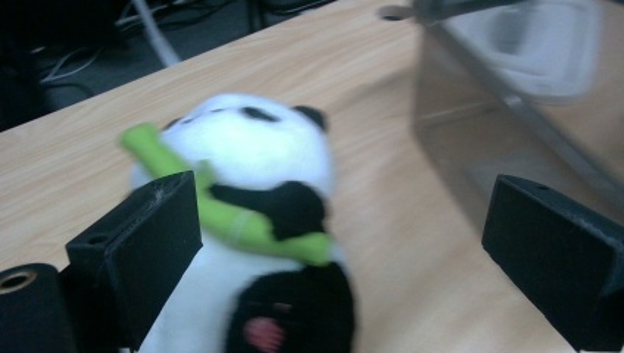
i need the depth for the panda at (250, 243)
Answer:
153 mm
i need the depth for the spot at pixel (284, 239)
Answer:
151 mm
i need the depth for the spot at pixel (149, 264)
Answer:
68 mm
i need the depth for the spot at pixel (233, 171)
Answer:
184 mm
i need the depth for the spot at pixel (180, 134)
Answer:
190 mm
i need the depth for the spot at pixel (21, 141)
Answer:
358 mm
